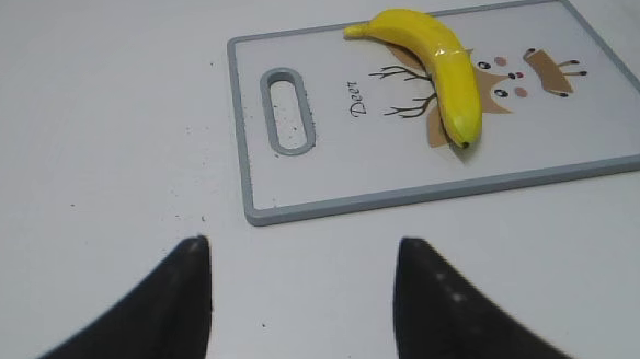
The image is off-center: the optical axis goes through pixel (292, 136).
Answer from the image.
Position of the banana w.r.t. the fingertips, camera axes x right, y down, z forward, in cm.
(11.5, -13.1, 38.9)
